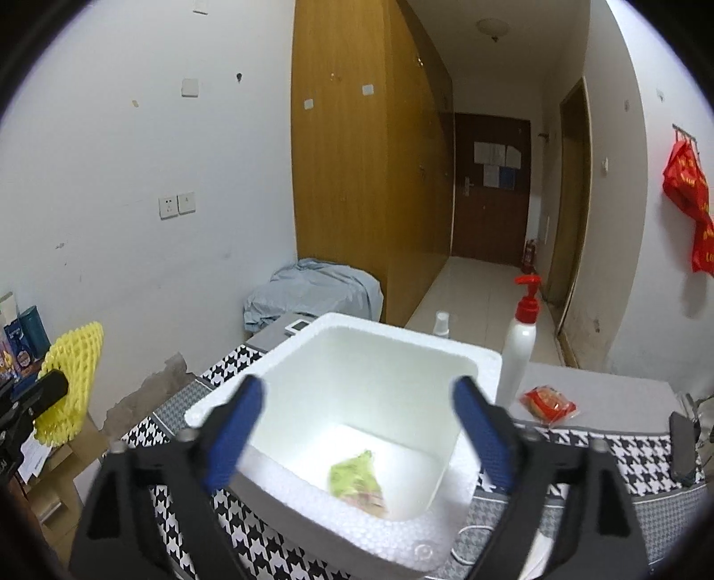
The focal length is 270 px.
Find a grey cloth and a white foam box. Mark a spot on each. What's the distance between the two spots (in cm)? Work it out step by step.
Grey cloth: pixel (308, 287), depth ≈ 138.8 cm
White foam box: pixel (350, 385), depth ≈ 27.3 cm
Difference in the image plane ≈ 29.7 cm
Depth difference = 138.8 - 27.3 = 111.5 cm
Straight-line distance = √(difference in the image plane² + depth difference²) = √(29.7² + 111.5²) = 115.4 cm
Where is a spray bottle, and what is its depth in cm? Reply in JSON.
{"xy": [521, 331], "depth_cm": 27.1}
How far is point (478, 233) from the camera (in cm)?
342.7
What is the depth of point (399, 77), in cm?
113.8
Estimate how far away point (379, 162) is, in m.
1.226
